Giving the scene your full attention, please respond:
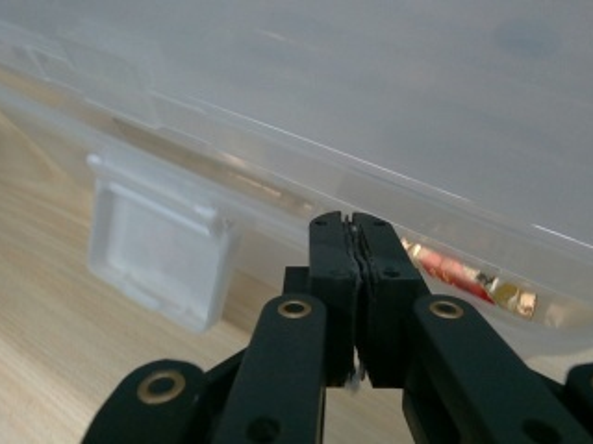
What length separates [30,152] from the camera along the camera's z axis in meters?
0.304

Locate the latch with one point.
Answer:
[162, 254]

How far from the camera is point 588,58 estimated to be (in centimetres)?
21.2

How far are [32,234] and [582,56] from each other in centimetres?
34.7

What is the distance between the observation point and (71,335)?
22.9 centimetres

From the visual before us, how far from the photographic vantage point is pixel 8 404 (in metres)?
0.214

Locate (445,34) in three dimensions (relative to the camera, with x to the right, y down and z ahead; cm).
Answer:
(8.4, -10.5, 22.1)

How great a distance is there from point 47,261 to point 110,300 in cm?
5.5

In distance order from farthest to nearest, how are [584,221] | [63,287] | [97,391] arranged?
[63,287] → [97,391] → [584,221]

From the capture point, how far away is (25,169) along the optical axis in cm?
29.6

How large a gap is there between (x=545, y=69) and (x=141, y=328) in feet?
0.864

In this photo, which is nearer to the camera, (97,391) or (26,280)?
(97,391)

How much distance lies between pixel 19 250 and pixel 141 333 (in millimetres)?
108

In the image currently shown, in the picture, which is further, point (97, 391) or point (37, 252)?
point (37, 252)

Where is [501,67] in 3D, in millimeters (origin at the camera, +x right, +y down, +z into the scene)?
(112, -85, 216)

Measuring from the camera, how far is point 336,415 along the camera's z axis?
193mm

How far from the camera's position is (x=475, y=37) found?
8.65 inches

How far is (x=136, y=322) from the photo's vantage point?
0.228 meters
